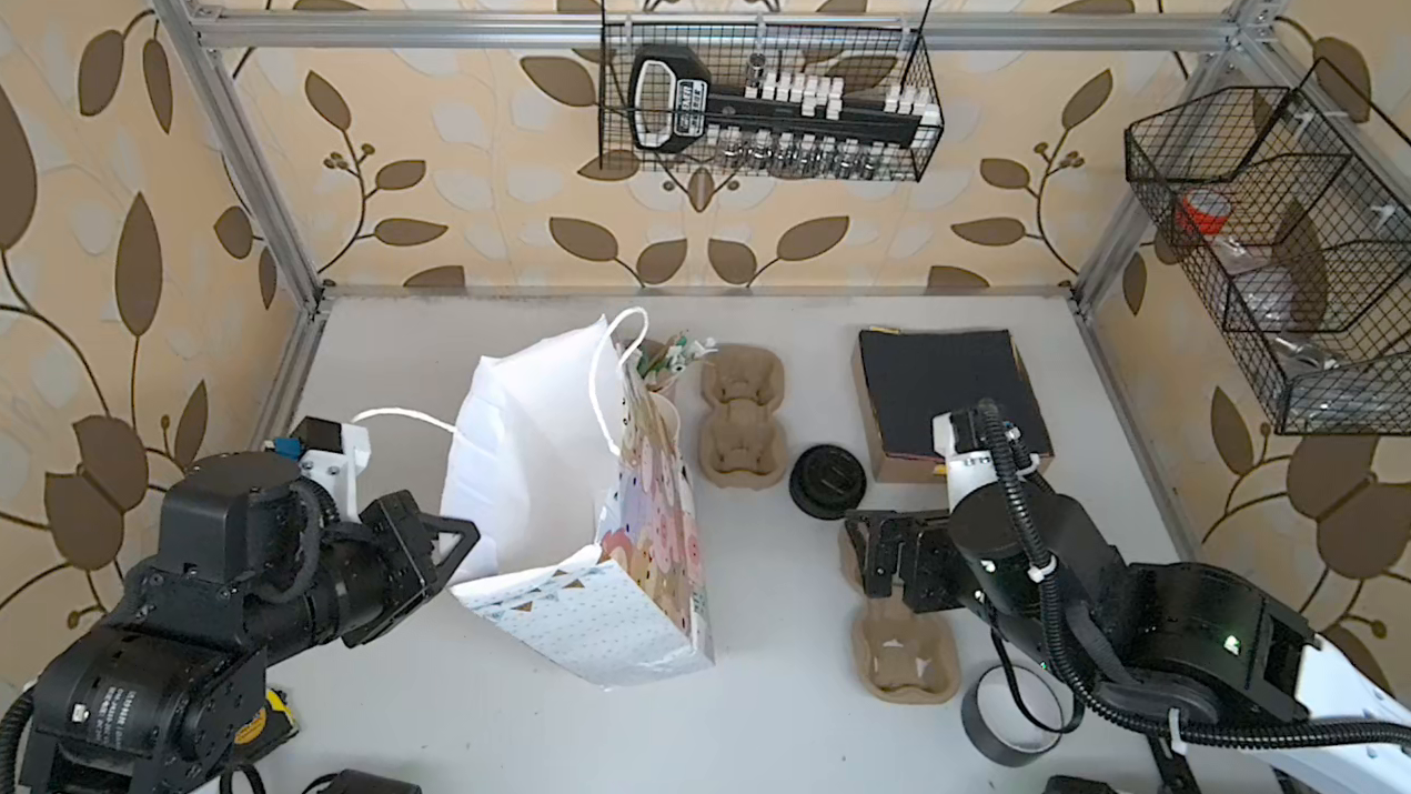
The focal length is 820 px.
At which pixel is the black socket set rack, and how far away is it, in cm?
(780, 112), 85.2 cm
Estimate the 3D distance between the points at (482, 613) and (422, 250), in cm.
75.8
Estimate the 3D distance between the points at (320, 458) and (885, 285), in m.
0.941
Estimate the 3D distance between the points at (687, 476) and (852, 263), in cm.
56.6
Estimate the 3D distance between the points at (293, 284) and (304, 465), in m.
0.774
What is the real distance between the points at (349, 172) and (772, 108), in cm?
59.4
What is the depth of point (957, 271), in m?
1.231
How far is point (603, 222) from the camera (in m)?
1.182
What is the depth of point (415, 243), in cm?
120.8
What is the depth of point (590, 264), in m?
1.221
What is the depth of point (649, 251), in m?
1.209
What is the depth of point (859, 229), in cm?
118.3
